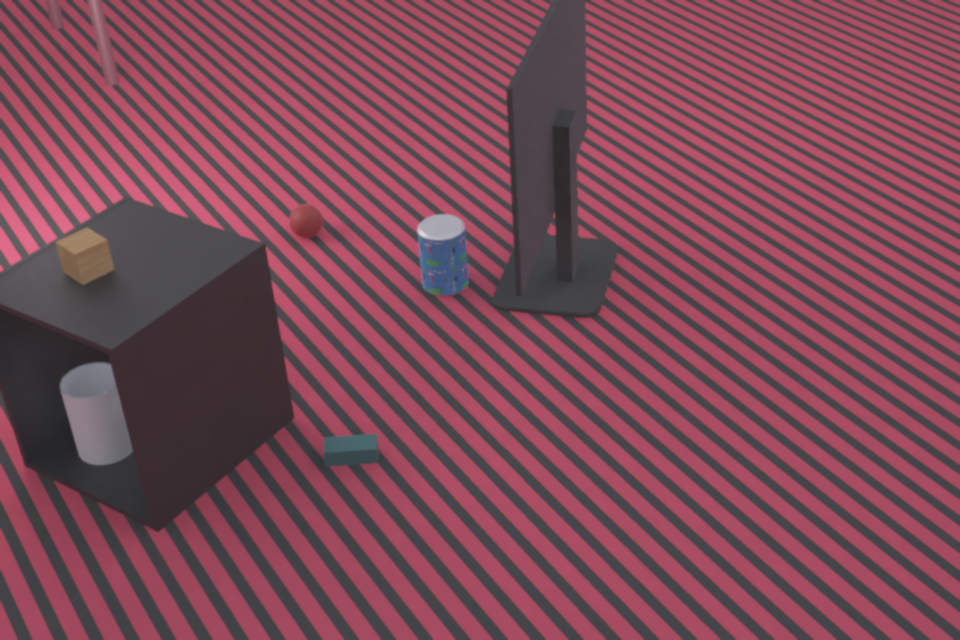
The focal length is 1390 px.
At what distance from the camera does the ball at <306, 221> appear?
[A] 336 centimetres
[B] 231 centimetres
B
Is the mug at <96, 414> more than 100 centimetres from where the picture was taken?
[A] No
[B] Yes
B
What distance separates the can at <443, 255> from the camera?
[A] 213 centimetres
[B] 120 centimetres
A
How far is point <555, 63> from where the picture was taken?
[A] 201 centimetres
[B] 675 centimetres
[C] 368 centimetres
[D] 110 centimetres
A
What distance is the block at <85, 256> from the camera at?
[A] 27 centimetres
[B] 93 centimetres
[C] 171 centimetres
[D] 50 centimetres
C
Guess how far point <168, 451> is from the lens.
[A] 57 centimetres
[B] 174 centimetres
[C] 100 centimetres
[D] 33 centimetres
B
